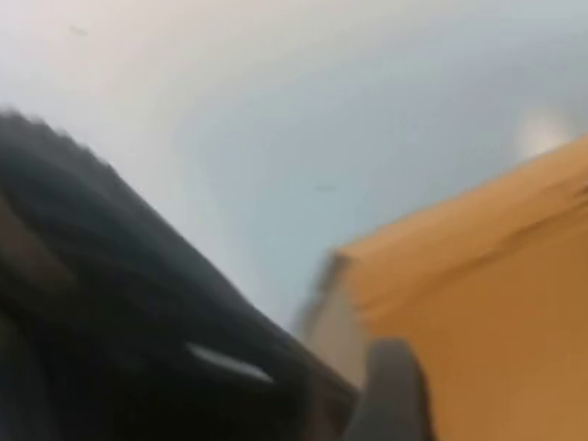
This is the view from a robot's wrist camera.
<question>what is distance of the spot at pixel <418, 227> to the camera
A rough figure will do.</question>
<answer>35 cm.</answer>
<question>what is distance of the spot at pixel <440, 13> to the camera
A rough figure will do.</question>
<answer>54 cm.</answer>
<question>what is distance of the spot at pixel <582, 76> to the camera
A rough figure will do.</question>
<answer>53 cm.</answer>
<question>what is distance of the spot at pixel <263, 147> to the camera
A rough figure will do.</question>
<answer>50 cm.</answer>
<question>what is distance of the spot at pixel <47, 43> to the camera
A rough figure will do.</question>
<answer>51 cm.</answer>
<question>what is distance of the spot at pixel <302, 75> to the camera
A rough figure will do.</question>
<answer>52 cm.</answer>
